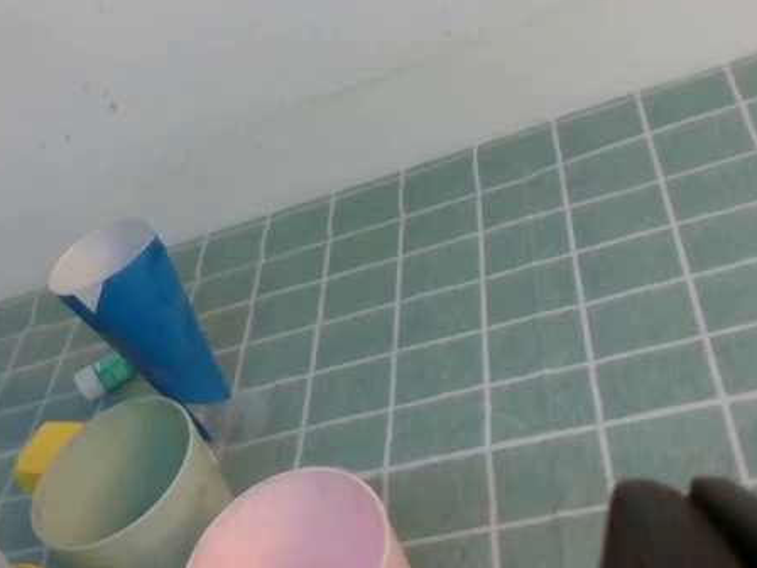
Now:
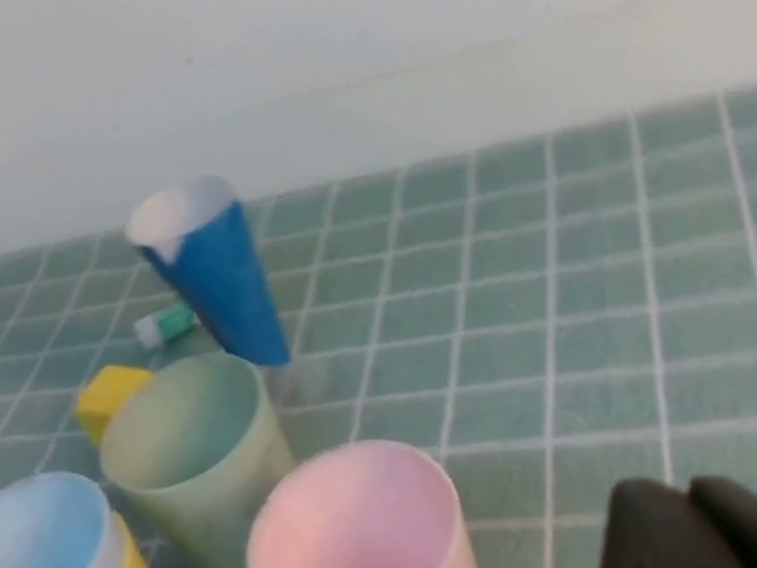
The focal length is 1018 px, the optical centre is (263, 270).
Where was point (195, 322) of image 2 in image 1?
[131, 367]
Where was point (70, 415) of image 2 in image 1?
[12, 478]
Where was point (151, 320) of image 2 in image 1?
[90, 371]
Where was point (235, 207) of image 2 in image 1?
[156, 246]
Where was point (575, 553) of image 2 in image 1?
[523, 562]
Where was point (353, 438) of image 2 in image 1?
[295, 467]
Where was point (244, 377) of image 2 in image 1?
[174, 419]
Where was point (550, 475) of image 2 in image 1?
[493, 485]
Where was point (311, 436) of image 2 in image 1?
[256, 472]
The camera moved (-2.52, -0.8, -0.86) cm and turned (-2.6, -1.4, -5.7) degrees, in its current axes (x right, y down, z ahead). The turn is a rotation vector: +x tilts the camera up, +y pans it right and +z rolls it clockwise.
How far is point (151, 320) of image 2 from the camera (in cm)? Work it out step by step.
Match in image 1: (90, 371)
Lens distortion: small
With the camera's turn undone = (90, 371) rotated by (2.6, 1.4, 5.7) degrees = (109, 308)
Shift in x = 109 - 151 = -42 px
Pixels from centre = 109 - 263 = -154 px
Depth = (focal length · move right - pixels from centre · move ahead) / shift = (1018 · (-2.52) - (-154) · (-0.86)) / (-42) = (-2565.36 - 132.44) / (-42) = -2697.8 / (-42) = 64.2 cm
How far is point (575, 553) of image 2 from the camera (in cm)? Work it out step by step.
Match in image 1: (523, 562)
Lens distortion: small
With the camera's turn undone = (523, 562) rotated by (2.6, 1.4, 5.7) degrees = (518, 540)
Shift in x = 518 - 575 = -57 px
Pixels from centre = 518 - 263 = 255 px
Depth = (focal length · move right - pixels from centre · move ahead) / shift = (1018 · (-2.52) - 255 · (-0.86)) / (-57) = (-2565.36 - (-219.3)) / (-57) = -2346.06 / (-57) = 41.2 cm
